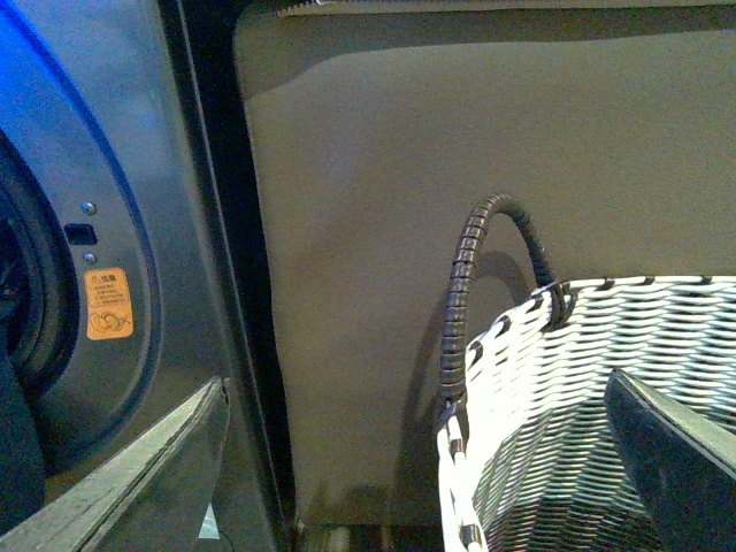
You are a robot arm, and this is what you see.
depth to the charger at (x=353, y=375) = Charger not found.
the point at (x=391, y=507) to the woven basket at (x=598, y=368) dist = 243 millimetres.
the point at (x=262, y=462) farther than the point at (x=81, y=485) by = 353 millimetres.
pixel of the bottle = No bottle in view.
